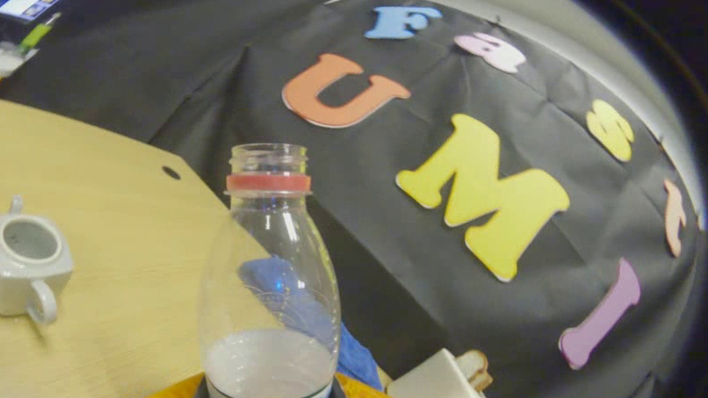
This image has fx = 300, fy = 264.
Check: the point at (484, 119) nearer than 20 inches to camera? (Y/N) N
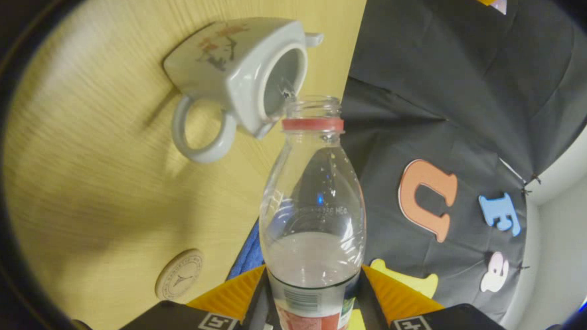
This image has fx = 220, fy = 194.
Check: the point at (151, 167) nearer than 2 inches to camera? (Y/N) N
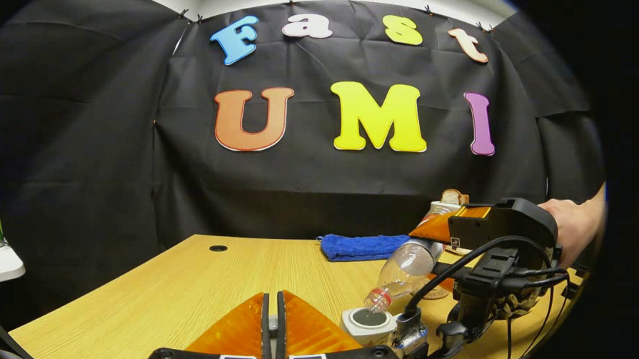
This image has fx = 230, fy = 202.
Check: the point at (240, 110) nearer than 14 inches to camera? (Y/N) N
